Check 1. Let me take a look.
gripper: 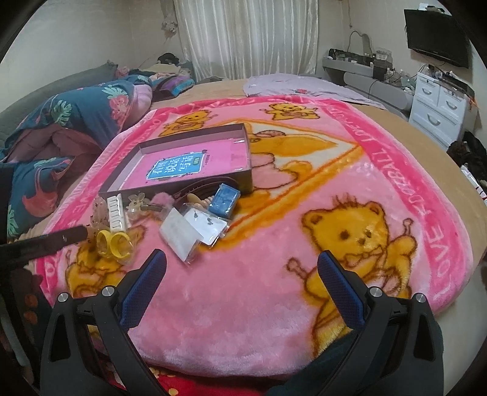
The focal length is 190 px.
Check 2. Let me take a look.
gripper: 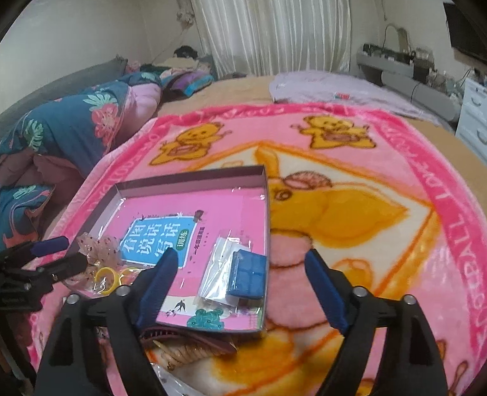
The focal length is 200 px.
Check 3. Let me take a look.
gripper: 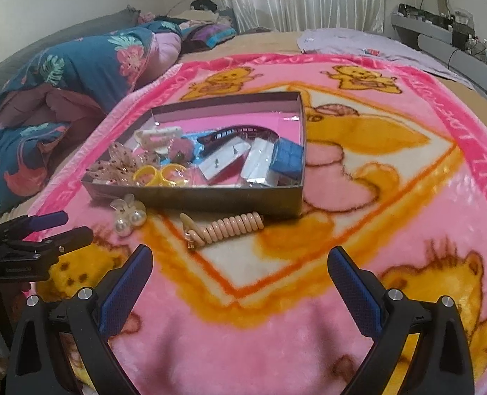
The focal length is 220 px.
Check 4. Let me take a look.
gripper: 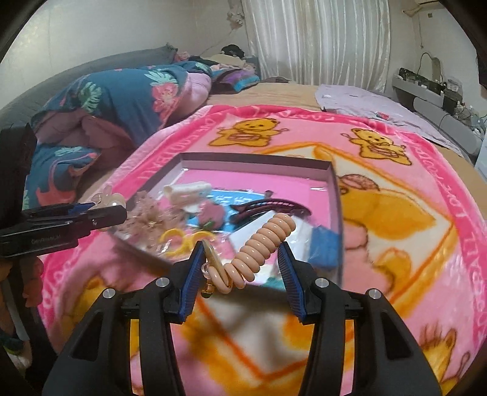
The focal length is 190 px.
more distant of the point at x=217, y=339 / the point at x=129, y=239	the point at x=129, y=239
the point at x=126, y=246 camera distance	20.5 centimeters
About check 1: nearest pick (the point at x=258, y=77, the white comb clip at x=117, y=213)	the white comb clip at x=117, y=213
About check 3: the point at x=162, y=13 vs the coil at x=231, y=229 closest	the coil at x=231, y=229
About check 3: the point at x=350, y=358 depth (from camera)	10.7 centimeters
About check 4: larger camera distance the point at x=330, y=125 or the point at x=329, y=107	the point at x=329, y=107
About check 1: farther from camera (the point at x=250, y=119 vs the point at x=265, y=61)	the point at x=265, y=61
